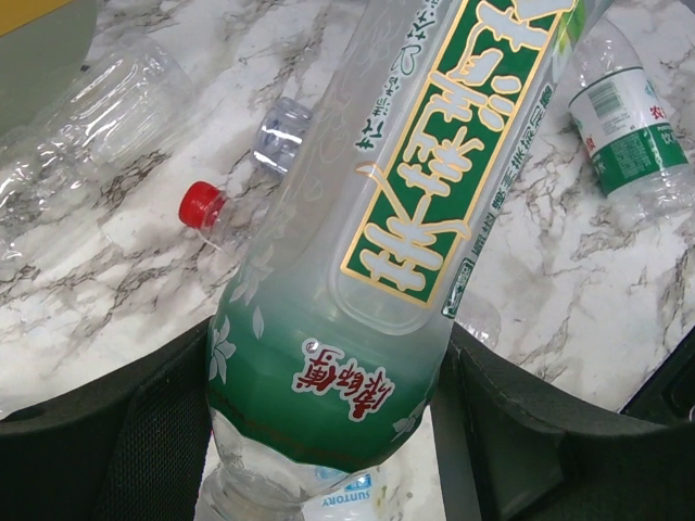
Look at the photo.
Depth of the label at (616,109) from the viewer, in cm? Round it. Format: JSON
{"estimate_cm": 39}
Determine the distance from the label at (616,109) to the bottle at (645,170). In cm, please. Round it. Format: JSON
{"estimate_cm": 6}
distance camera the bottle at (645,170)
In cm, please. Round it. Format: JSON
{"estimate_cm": 37}
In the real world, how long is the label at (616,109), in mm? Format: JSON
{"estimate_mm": 89}
